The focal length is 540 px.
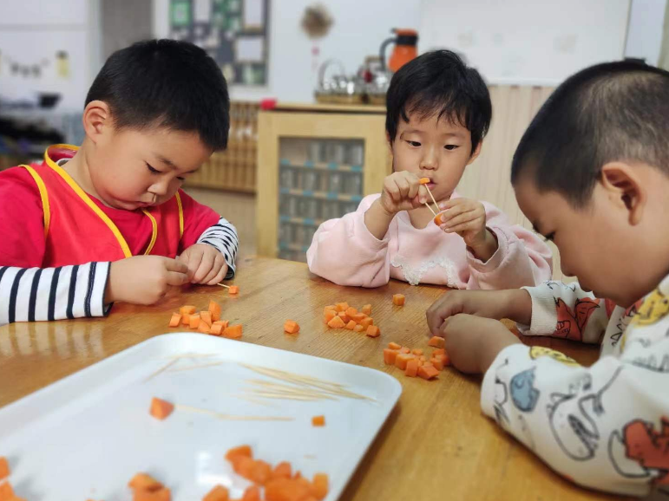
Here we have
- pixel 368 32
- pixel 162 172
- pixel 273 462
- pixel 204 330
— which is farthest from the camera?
pixel 368 32

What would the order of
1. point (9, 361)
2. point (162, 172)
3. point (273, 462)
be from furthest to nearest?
1. point (162, 172)
2. point (9, 361)
3. point (273, 462)

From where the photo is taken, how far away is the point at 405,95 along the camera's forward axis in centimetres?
121

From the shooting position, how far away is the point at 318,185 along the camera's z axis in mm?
2842

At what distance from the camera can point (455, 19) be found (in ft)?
7.77

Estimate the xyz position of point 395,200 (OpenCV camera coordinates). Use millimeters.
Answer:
(120, -99, 1071)

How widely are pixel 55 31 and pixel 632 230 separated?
795cm

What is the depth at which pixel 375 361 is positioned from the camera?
2.49ft

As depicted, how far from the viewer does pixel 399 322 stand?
3.02ft

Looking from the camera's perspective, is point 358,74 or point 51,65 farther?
point 51,65

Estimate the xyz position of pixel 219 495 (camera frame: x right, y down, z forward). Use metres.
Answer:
(-0.10, 0.21, 0.47)

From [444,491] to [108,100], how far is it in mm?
921

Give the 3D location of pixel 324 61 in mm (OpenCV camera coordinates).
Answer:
(-101, -1871, 5381)

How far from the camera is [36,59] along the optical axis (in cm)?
725

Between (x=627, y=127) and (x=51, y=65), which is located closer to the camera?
(x=627, y=127)

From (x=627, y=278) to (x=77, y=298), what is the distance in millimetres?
772

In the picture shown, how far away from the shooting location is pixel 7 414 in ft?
1.82

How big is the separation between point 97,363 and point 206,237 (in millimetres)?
609

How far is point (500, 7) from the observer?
2.29 m

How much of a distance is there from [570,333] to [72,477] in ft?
2.35

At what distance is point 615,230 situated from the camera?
0.62 metres

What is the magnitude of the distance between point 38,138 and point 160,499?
736 centimetres

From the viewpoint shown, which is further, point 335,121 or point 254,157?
point 254,157
